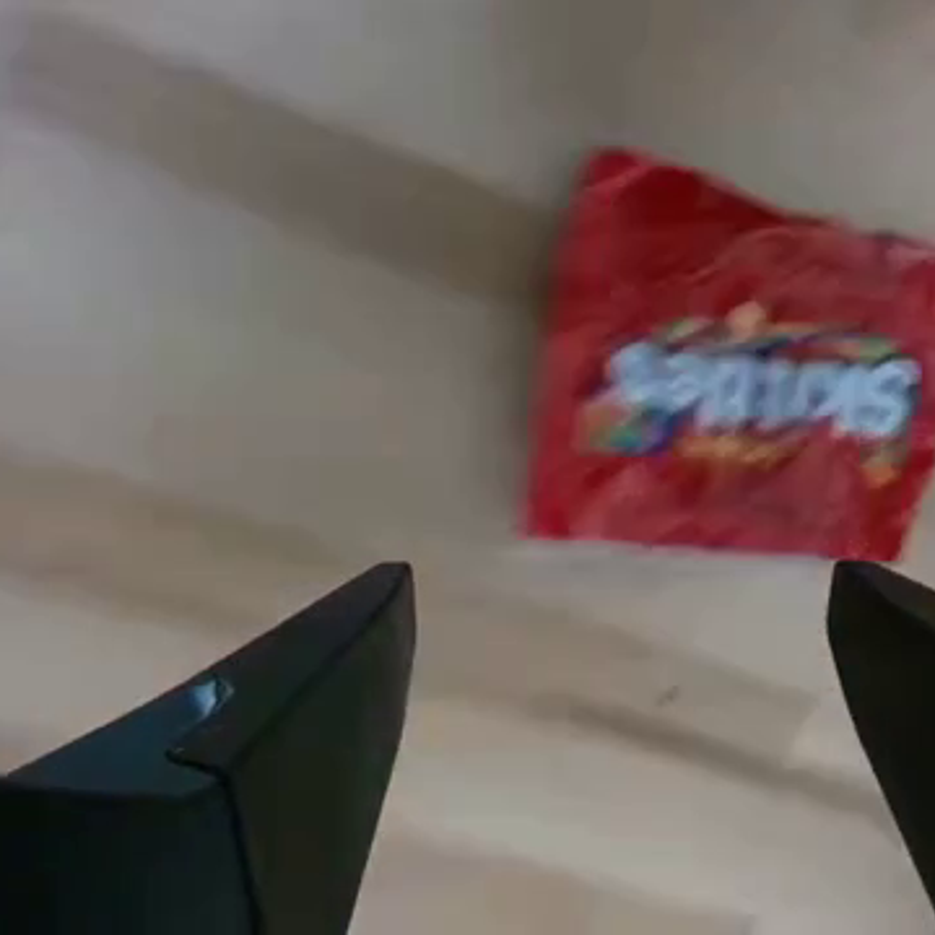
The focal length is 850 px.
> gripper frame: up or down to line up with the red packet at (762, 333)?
Move up.
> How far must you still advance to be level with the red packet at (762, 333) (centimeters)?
5.6 centimeters more.
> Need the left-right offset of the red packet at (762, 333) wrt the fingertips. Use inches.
1.0 inches right or so.
